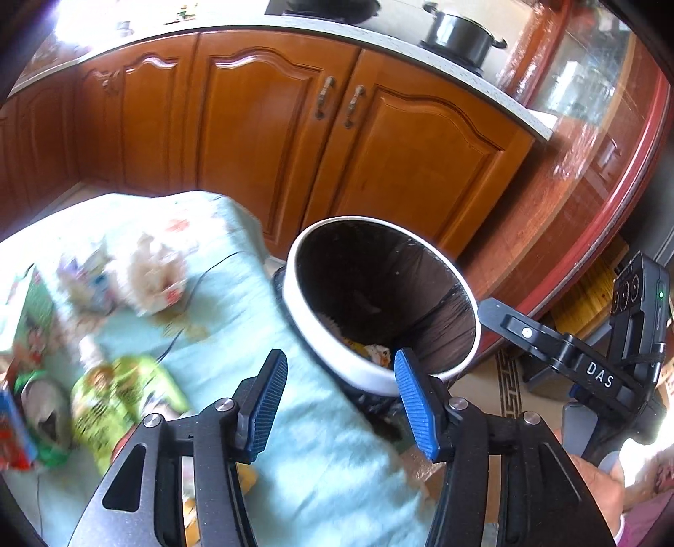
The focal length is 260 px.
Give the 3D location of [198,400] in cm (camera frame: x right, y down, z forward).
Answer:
(-9.1, 7.4, 14.1)

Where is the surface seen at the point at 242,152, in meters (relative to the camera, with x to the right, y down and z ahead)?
(-0.257, -0.348, 0.601)

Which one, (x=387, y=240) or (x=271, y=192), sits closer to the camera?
(x=387, y=240)

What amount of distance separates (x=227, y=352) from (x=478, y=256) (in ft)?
2.456

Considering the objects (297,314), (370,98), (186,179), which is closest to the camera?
(297,314)

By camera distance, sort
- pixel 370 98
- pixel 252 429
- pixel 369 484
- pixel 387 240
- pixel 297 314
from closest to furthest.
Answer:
pixel 252 429 < pixel 369 484 < pixel 297 314 < pixel 387 240 < pixel 370 98

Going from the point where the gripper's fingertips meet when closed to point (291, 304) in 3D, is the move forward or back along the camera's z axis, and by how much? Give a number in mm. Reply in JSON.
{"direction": "forward", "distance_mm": 63}

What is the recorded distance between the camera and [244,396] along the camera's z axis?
0.262 feet

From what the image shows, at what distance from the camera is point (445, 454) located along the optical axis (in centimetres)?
5.9

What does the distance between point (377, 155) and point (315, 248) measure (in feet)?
1.355

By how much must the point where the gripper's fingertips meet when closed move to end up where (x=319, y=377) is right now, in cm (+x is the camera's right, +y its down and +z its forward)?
(-1.4, 2.9, 4.4)

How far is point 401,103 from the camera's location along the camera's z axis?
45.8 centimetres

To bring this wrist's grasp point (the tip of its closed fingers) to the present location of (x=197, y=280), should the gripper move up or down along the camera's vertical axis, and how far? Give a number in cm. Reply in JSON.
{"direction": "up", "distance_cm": 3.9}

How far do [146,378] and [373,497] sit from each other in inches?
6.59

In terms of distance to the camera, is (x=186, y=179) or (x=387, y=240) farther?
(x=186, y=179)

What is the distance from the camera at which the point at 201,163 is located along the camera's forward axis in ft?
2.076

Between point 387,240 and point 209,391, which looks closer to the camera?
point 209,391

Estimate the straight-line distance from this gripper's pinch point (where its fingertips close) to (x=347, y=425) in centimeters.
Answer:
6.6

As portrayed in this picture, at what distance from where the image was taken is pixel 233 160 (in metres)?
0.621

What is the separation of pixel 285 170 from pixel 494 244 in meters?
0.603

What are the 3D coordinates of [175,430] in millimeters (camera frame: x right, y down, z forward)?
(-52, 46, 62)

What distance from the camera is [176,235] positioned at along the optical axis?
21.7 cm

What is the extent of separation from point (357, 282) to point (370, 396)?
162 millimetres

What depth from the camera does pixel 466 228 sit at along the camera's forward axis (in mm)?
614

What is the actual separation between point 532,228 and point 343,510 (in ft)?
2.172

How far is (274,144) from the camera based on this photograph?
578 millimetres

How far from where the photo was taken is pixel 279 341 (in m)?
0.182
